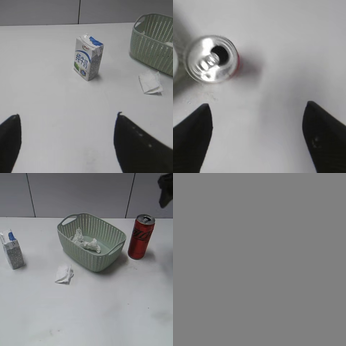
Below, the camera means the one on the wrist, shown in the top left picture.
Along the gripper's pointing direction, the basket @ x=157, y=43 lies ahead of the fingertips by 36 cm.
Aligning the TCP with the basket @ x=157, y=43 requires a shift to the right.
